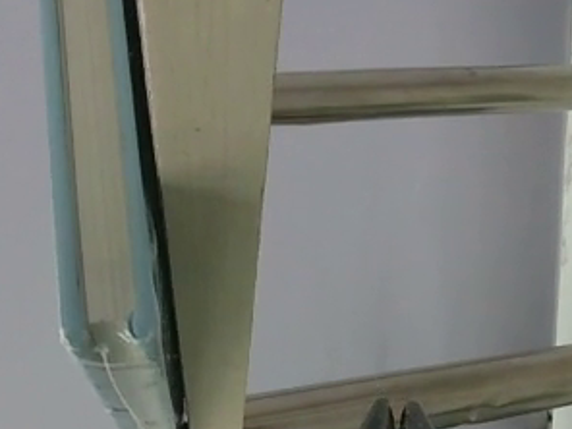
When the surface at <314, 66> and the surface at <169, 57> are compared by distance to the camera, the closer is the surface at <169, 57>.
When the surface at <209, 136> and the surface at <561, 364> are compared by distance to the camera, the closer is the surface at <209, 136>.
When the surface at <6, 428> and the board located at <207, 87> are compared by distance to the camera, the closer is the board located at <207, 87>.
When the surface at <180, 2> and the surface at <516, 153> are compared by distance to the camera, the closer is the surface at <180, 2>.
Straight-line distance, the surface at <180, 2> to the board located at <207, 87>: 1.3 centimeters.
